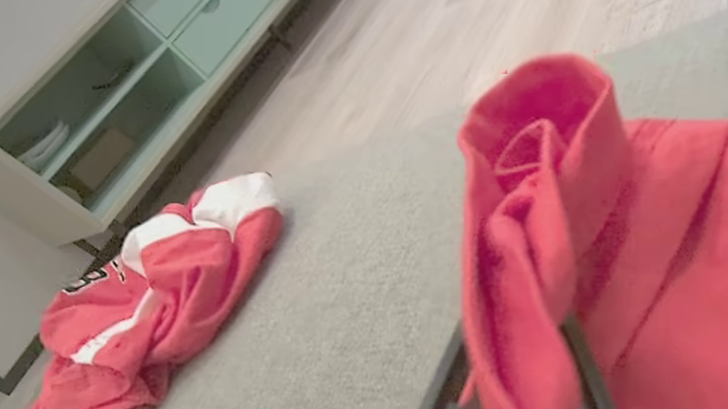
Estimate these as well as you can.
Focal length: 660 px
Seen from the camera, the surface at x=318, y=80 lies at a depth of 6.8 feet.
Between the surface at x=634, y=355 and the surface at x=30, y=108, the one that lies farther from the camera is the surface at x=30, y=108.
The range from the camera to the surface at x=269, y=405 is 1.0 feet.
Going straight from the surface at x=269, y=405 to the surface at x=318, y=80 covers 6.0 feet.
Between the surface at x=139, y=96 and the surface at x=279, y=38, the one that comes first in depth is the surface at x=139, y=96.
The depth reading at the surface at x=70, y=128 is 6.9 feet.
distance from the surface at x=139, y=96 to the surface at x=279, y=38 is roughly 2.2 feet
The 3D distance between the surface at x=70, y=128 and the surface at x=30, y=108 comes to 0.4 feet.
